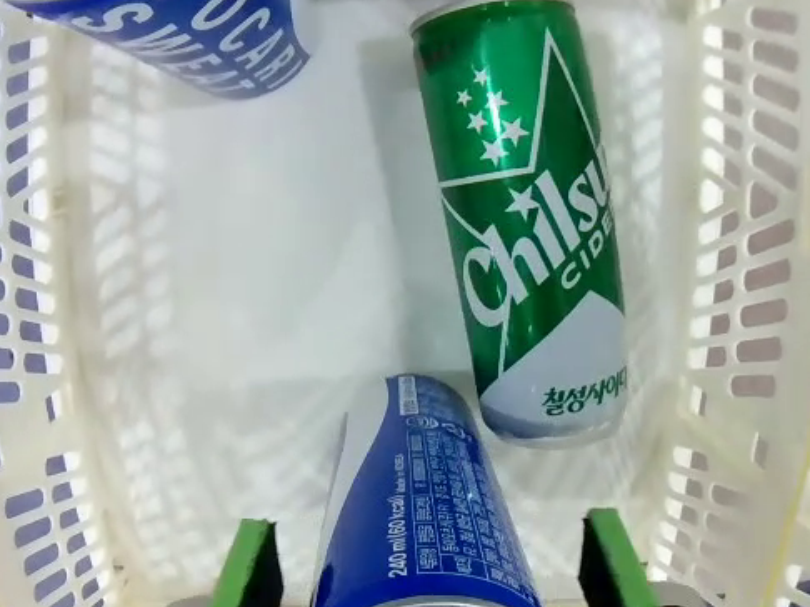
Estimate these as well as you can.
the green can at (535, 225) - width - 45 millimetres
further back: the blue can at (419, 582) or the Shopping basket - the Shopping basket
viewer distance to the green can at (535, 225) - 147 millimetres
